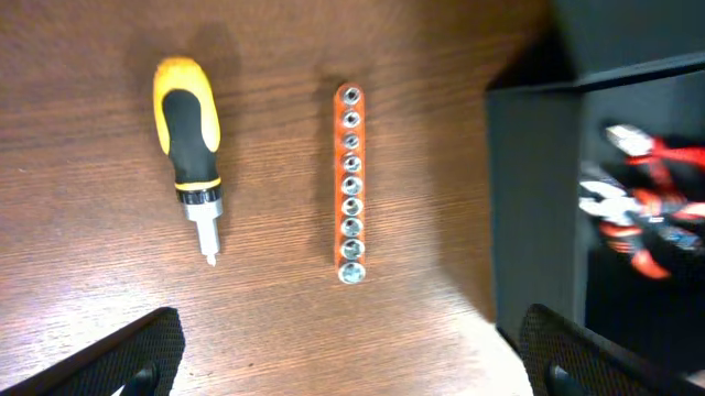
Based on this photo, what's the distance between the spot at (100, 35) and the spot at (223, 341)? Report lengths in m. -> Close to 0.200 meters.
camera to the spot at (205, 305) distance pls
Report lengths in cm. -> The camera is 23.7 centimeters from the spot at (205, 305).
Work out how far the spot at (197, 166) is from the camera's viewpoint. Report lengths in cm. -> Close to 18.7 centimeters.
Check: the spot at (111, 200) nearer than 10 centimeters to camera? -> Nope
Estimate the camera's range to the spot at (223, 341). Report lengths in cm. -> Roughly 24.7 centimeters.
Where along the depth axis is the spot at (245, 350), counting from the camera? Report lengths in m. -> Roughly 0.251 meters.
